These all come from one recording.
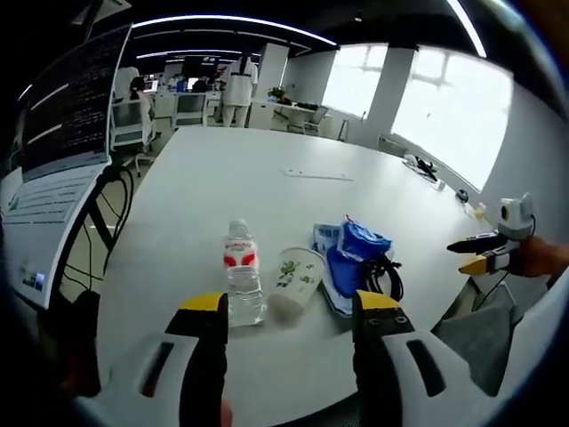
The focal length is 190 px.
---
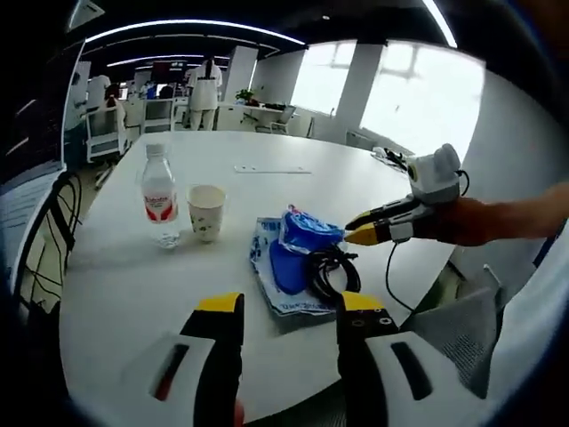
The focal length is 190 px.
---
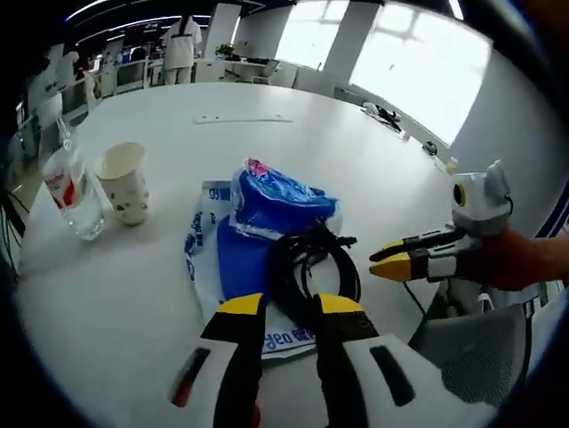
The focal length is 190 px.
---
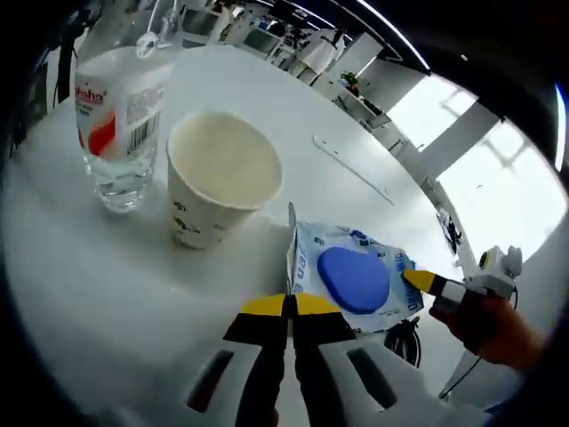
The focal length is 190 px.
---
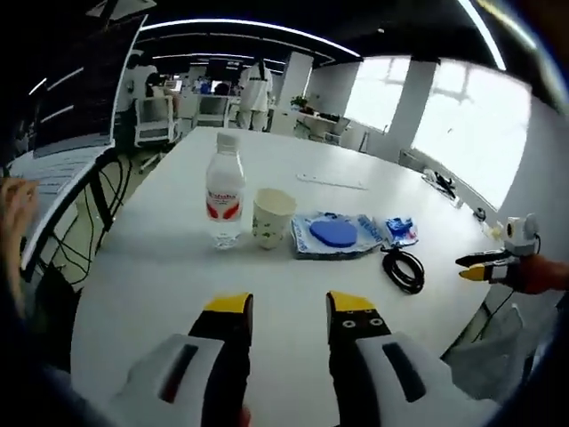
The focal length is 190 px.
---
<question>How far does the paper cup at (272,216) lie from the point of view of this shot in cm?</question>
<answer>26.3 centimetres</answer>
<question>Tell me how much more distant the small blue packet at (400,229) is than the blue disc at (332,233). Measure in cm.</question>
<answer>6.8 centimetres</answer>
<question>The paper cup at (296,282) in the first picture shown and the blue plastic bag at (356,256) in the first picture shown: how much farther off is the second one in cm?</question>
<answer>11.0 centimetres</answer>
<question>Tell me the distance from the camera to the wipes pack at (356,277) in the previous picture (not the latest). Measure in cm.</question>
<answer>17.1 centimetres</answer>
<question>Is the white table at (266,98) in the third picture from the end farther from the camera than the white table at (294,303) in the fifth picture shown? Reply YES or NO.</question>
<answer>YES</answer>
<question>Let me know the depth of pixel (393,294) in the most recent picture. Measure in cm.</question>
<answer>27.9 centimetres</answer>
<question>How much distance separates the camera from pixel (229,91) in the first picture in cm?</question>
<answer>214.4 centimetres</answer>
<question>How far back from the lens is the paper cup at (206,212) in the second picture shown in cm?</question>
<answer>26.5 centimetres</answer>
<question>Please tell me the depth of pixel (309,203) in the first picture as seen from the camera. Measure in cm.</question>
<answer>49.4 centimetres</answer>
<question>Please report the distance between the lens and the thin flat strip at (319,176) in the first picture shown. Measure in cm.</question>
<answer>65.3 centimetres</answer>
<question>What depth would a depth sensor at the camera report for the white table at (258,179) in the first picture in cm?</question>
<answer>53.9 centimetres</answer>
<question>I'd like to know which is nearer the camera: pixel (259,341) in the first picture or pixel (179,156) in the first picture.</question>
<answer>Pixel (259,341) in the first picture</answer>
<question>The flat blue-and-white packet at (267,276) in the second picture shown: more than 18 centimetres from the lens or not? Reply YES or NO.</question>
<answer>YES</answer>
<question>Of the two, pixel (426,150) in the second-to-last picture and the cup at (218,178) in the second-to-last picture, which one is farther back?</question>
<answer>Pixel (426,150) in the second-to-last picture</answer>
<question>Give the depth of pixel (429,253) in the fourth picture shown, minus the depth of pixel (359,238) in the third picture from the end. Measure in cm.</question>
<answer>23.2 centimetres</answer>
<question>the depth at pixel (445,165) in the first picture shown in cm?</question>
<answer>179.7 centimetres</answer>
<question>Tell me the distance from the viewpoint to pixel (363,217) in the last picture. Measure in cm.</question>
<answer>43.0 centimetres</answer>
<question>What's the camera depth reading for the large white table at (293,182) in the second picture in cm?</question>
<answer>59.9 centimetres</answer>
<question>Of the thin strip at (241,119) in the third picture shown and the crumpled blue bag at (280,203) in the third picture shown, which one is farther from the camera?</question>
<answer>The thin strip</answer>
